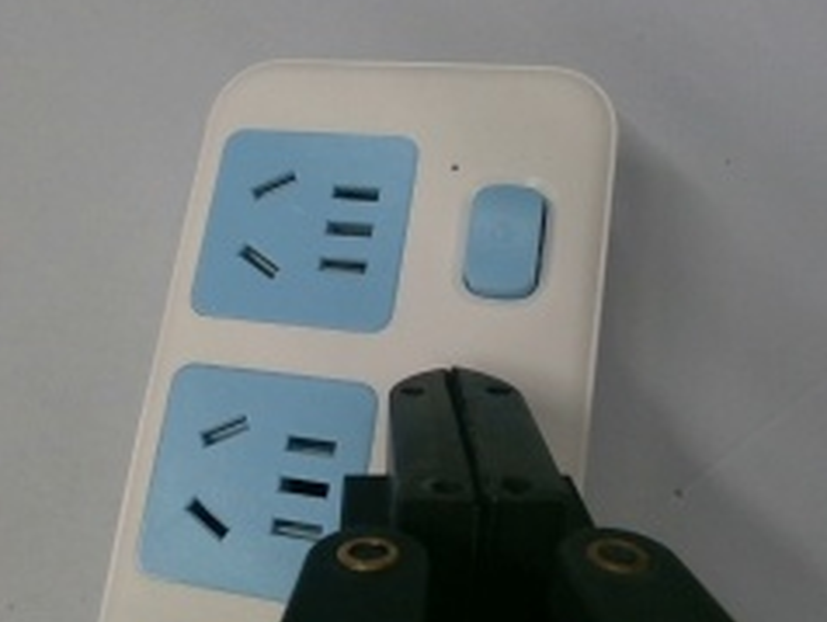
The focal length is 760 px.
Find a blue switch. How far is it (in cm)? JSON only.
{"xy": [509, 217], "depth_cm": 11.7}
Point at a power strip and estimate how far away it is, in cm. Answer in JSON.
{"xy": [394, 248], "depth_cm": 12.0}
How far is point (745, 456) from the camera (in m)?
0.131
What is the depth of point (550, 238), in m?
0.116
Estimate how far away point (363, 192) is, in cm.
12.5
